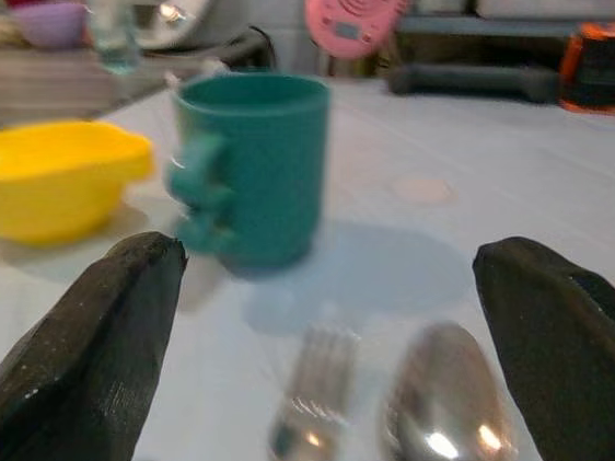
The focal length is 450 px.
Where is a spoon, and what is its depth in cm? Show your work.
Location: (449, 413)
Endpoints: (386, 408), (502, 408)
Apparent span = 502 - 386 = 116 px
Real span ~ 3.9 cm
Distance from the camera = focal length * real span / apparent span = 450 * 3.9 / 116 = 15.1 cm
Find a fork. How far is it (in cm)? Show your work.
Location: (311, 417)
Endpoints: (281, 403), (346, 423)
Apparent span = sqrt((346 - 281)**2 + (423 - 403)**2) = 68 px
Real span ~ 2.5 cm
Distance from the camera = focal length * real span / apparent span = 450 * 2.5 / 68 = 16.5 cm
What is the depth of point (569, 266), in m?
0.078
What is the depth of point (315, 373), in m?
0.177
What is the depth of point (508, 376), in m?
0.088
